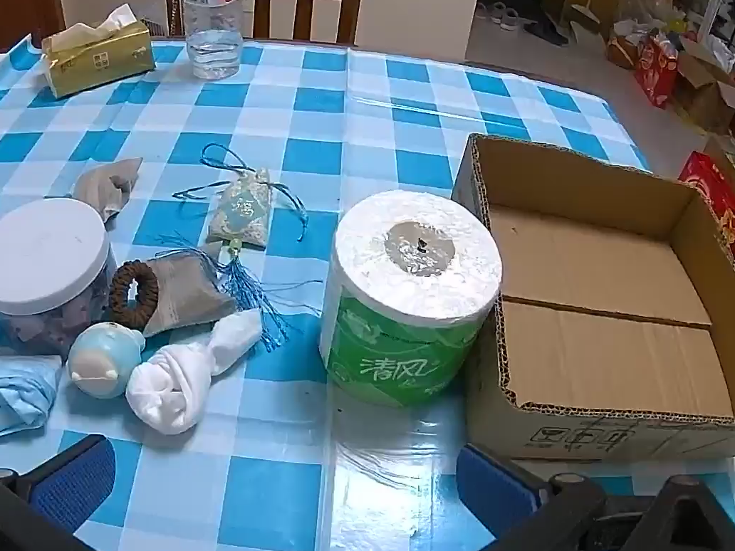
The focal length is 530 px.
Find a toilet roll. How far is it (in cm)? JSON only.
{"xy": [414, 265], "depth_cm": 27.6}
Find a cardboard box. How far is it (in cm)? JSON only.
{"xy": [624, 342], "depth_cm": 35.4}
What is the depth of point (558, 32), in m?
2.787
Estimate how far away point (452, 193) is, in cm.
44.7
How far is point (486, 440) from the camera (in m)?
0.296
